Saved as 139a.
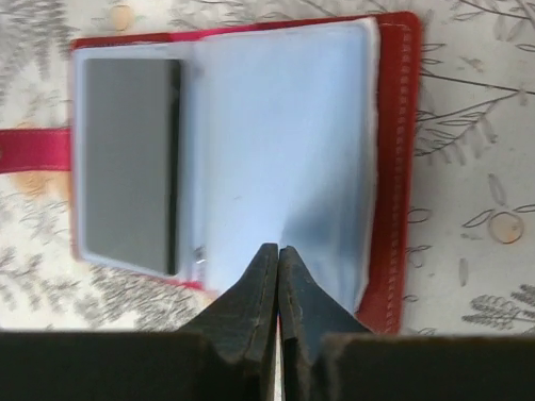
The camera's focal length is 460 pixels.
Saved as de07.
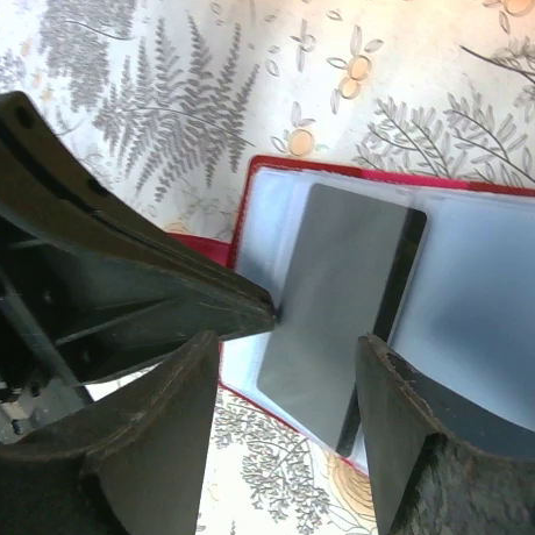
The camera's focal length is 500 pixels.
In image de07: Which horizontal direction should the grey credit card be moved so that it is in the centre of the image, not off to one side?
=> left
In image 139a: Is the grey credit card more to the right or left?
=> left
